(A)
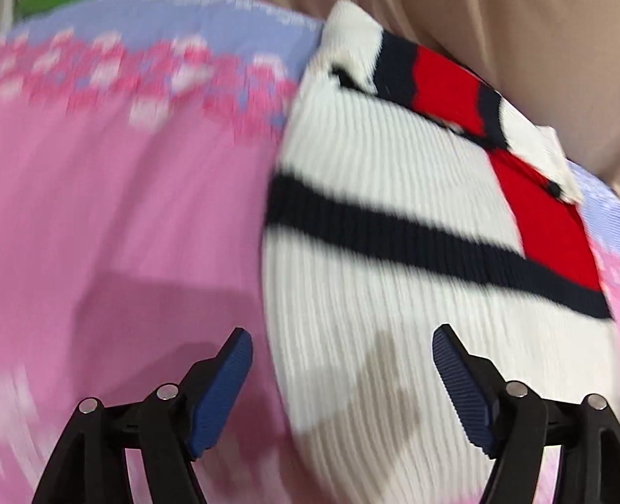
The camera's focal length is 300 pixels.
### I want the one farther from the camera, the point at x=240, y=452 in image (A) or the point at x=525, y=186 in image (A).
point at x=525, y=186 in image (A)

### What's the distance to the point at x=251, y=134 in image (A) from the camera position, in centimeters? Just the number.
21

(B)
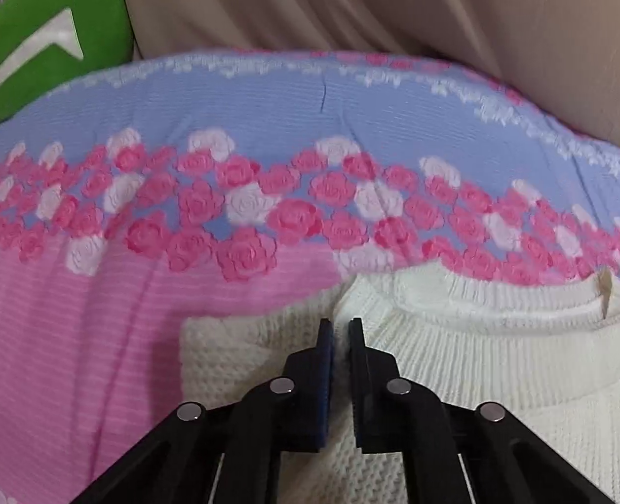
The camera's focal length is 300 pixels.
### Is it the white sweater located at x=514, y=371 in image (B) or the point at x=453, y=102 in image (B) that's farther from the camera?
point at x=453, y=102 in image (B)

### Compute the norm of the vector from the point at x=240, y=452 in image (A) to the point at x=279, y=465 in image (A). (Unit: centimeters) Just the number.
2

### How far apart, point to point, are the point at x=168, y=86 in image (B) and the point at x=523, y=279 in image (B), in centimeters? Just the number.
37

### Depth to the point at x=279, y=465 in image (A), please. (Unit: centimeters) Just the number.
11

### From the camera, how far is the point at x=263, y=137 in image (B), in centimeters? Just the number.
23

